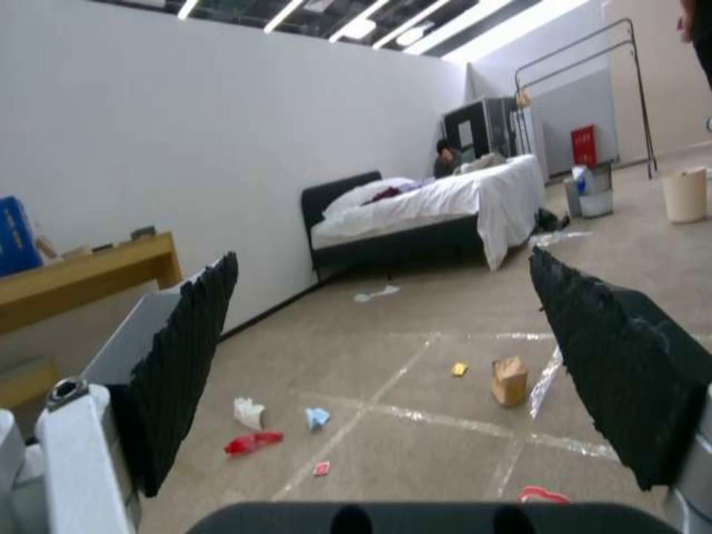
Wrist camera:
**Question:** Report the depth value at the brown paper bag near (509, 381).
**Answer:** The z-distance from the camera to the brown paper bag near (509, 381) is 1.19 metres.

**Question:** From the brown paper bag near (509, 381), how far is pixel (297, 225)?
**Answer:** Taking depth into account, the brown paper bag near (509, 381) and pixel (297, 225) are 2.91 metres apart.

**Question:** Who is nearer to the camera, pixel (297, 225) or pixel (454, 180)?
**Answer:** Between pixel (297, 225) and pixel (454, 180), the one that comes first in depth is pixel (454, 180).

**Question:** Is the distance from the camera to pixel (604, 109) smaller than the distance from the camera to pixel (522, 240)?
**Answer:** no

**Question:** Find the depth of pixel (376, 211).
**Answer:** Measured from the camera, pixel (376, 211) is 3.33 metres away.

